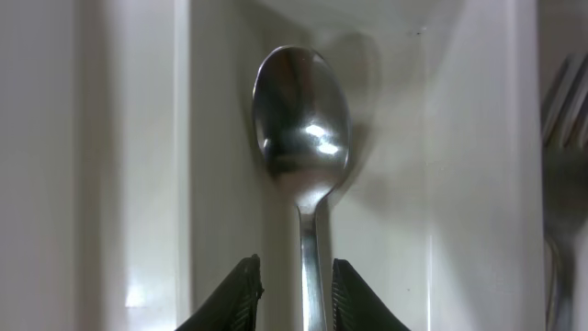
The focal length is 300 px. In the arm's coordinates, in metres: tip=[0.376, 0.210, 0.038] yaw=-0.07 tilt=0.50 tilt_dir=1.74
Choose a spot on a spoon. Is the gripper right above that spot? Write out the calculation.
Spoon: at (300, 113)
Where the gripper would land: (303, 244)
Gap right in the picture ≈ 0.001 m
Gap up in the picture ≈ 0.056 m
Picture right, in the arm's axes = (cos(yaw), sin(yaw)) = (cos(-0.07), sin(-0.07)) = (0.998, -0.070)
Picture up, in the arm's axes = (-sin(yaw), cos(yaw)) = (0.070, 0.998)
Move = gap right · picture right + gap up · picture up = 0.001 · (0.998, -0.070) + 0.056 · (0.070, 0.998) = (0.005, 0.056) m
Goal = tip + move = (0.376, 0.210) + (0.005, 0.056) = (0.381, 0.266) m
Distance to move = √(0.005² + 0.056²) = 0.056 m
Lined up (within 0.02 m)? 0.056 ≥ 0.02, so no
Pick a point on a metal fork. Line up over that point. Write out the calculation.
Metal fork: at (564, 109)
Where the gripper would land: (303, 244)
Gap right in the picture ≈ 0.108 m
Gap up in the picture ≈ 0.060 m
Picture right, in the arm's axes = (cos(yaw), sin(yaw)) = (cos(-0.07), sin(-0.07)) = (0.998, -0.070)
Picture up, in the arm's axes = (-sin(yaw), cos(yaw)) = (0.070, 0.998)
Move = gap right · picture right + gap up · picture up = 0.108 · (0.998, -0.070) + 0.060 · (0.070, 0.998) = (0.112, 0.052) m
Goal = tip + move = (0.376, 0.210) + (0.112, 0.052) = (0.488, 0.262) m
Distance to move = √(0.112² + 0.052²) = 0.123 m
Lined up before the move (within 0.02 m)? 0.123 ≥ 0.02, so no
